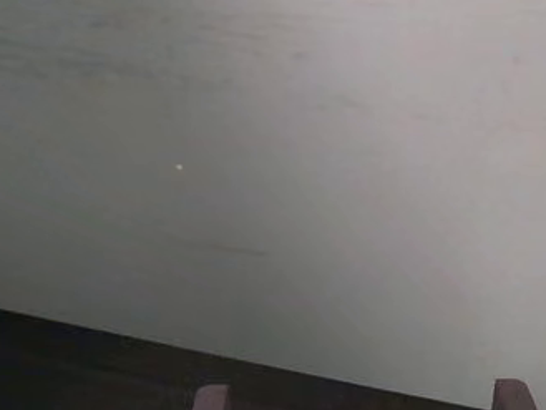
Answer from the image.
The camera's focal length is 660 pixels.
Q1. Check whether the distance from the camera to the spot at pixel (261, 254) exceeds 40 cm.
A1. Yes.

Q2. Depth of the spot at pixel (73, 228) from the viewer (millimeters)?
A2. 827 mm, roughly.

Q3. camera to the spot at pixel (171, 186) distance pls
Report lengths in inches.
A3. The camera is 30.3 in from the spot at pixel (171, 186).

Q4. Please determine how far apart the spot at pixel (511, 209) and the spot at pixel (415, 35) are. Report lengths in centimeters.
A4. About 20.5 cm, straight-line.

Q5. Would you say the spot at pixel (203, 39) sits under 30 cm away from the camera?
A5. No.

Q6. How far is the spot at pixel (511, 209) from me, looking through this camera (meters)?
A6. Somewhere near 0.661 m.

